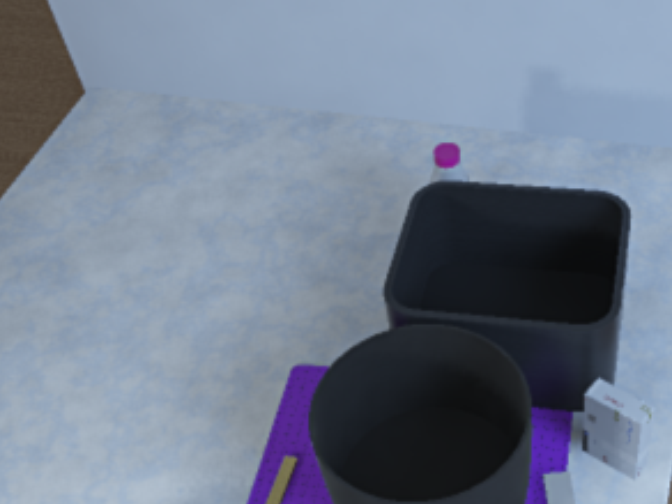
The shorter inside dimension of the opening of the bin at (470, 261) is 18.4 centimeters.
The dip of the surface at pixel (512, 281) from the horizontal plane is 0 deg.
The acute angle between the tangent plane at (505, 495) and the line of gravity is 2 deg.
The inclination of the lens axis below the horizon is 43 deg.
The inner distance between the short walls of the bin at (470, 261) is 21.8 centimeters.
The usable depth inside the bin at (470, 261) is 12.0 centimeters.
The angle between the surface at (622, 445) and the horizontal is 90 deg.
